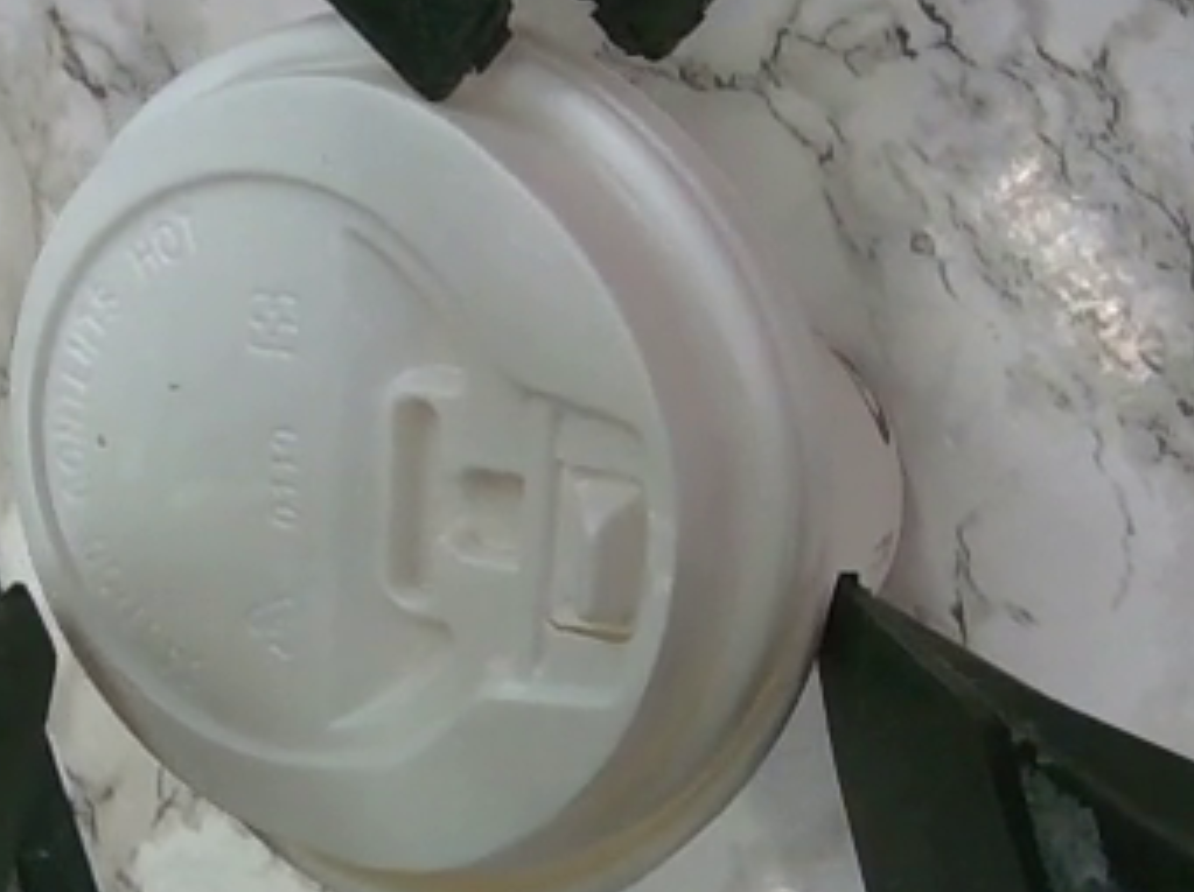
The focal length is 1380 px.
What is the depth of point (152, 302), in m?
0.137
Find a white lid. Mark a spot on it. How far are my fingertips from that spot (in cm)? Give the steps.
Where the fingertips would meet: pixel (429, 637), depth ~ 14.9 cm
White lid: pixel (425, 484), depth ~ 12.8 cm
Ahead = object depth - fingertip depth = 12.8 - 14.9 = -2.1 cm
Right of the fingertips ~ 0.0 cm
Down from the fingertips ~ -1.7 cm
Distance = sqrt(ahead**2 + right**2 + down**2) = sqrt((-2.1)**2 + 0.0**2 + (-1.7)**2) = 2.7 cm
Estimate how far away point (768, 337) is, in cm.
12.8
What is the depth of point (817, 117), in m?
0.252
